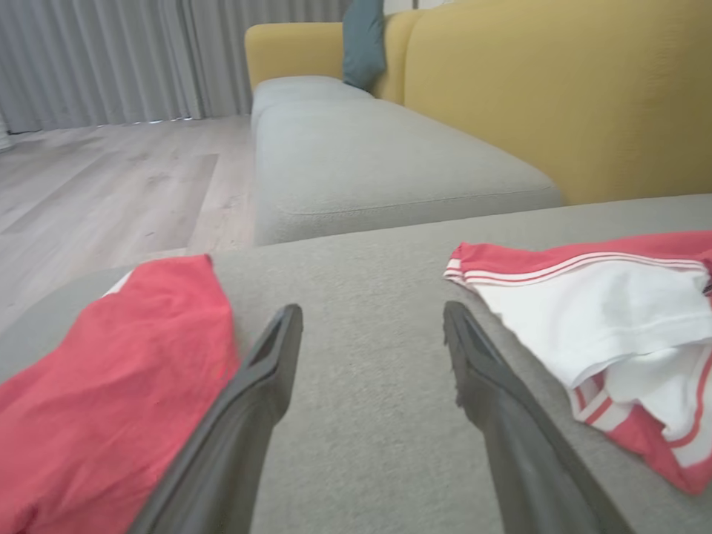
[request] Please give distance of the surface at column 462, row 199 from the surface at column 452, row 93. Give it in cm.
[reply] Approx. 66.8 cm
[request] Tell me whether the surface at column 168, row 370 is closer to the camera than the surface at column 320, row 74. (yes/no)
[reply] Yes
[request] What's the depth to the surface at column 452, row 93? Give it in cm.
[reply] Approx. 112.0 cm
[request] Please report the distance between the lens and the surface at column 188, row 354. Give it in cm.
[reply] Approx. 20.7 cm
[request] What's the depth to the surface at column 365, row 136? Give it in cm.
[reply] Approx. 83.8 cm
